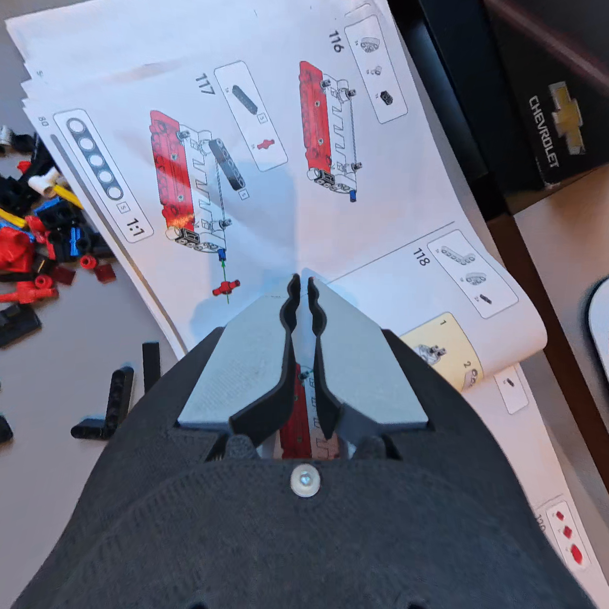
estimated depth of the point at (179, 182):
13.4 centimetres.
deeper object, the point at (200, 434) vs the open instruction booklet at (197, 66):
The open instruction booklet at (197, 66).
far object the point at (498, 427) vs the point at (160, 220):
The point at (498, 427).
